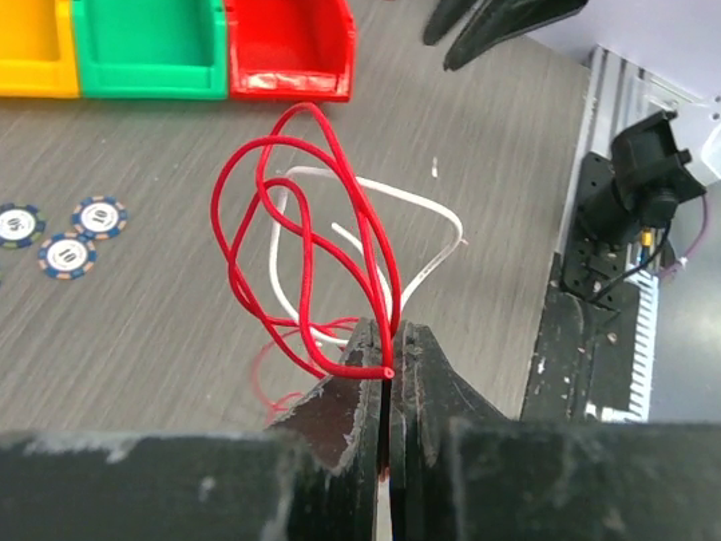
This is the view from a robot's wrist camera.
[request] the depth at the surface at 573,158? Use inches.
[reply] 26.5
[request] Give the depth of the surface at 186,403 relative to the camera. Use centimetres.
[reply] 44.8
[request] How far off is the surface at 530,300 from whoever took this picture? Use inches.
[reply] 22.4
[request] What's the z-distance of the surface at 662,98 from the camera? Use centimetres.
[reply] 77.1
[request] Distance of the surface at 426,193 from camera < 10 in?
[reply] no
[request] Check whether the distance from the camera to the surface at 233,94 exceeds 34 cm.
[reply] yes
